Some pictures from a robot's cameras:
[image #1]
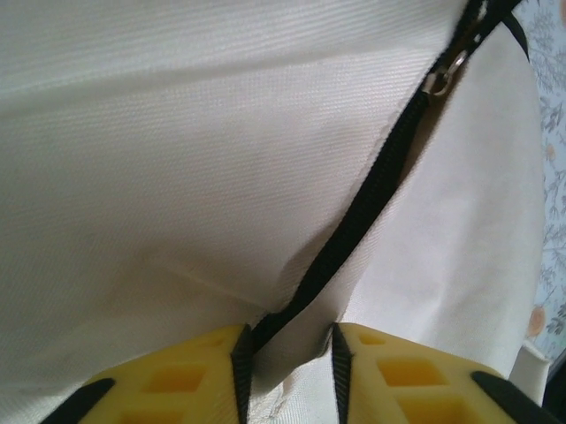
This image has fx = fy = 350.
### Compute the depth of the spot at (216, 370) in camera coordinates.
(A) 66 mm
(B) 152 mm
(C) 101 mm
A

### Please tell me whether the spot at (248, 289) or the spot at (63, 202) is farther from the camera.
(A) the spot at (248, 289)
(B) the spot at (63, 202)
A

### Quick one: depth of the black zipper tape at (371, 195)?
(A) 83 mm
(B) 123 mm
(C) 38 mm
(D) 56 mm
B

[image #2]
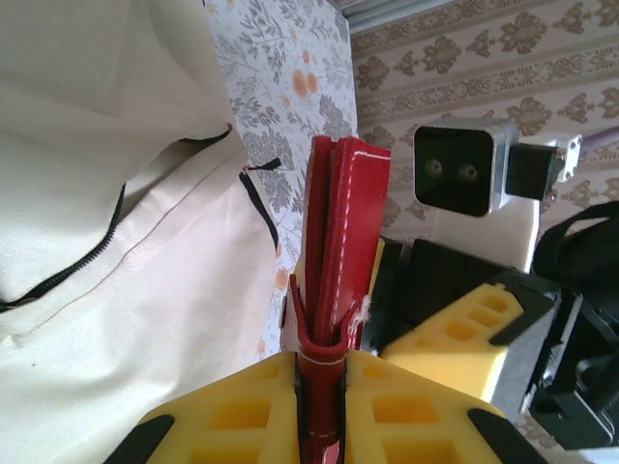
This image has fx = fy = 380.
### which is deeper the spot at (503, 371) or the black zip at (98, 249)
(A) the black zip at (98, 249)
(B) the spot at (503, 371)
A

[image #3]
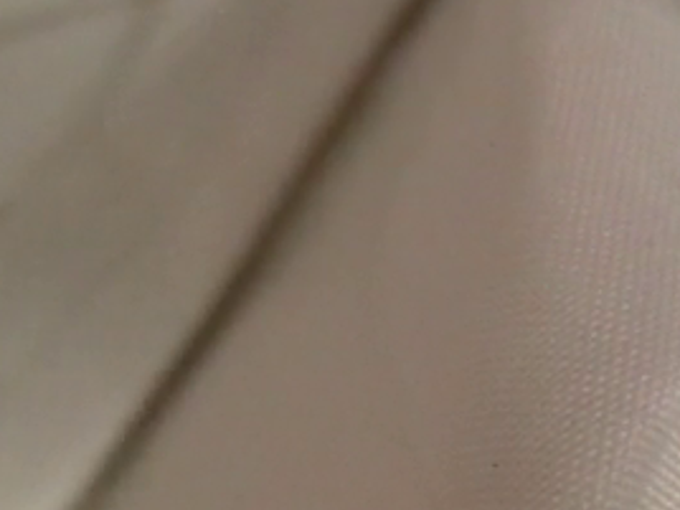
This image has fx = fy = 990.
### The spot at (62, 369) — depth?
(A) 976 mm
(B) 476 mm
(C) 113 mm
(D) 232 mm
D

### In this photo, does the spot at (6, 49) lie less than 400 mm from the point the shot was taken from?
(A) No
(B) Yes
B

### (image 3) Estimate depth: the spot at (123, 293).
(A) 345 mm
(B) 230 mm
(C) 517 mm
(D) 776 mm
B

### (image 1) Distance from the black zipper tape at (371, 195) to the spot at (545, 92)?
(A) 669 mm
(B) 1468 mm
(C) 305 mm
C

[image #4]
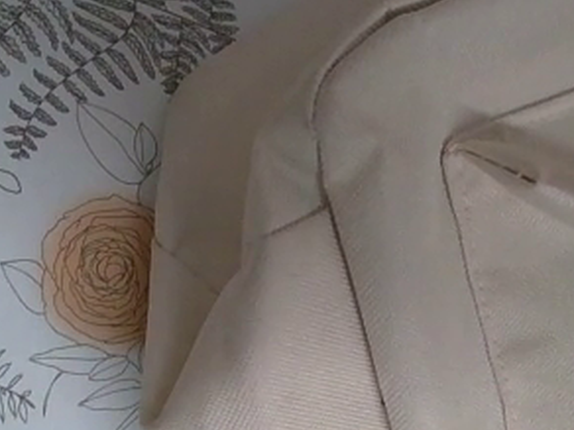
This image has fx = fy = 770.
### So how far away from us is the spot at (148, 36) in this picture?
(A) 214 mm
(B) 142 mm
A

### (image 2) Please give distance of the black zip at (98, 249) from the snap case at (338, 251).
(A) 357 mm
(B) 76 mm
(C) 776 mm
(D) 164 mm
D

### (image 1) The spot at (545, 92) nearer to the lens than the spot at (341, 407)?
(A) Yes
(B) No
B

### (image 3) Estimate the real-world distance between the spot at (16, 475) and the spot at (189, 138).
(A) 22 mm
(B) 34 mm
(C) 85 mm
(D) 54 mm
C

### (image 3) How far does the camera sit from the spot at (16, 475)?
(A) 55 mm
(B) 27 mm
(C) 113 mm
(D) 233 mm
D

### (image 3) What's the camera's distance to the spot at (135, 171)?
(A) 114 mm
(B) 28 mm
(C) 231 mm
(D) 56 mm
C

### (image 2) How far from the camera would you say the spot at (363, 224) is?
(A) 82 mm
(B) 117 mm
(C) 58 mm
A

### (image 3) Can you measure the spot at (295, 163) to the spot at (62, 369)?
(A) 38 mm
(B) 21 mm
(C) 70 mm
C

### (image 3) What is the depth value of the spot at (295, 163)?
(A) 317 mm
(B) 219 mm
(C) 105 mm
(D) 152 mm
B

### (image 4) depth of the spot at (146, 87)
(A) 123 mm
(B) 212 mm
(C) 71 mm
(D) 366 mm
B

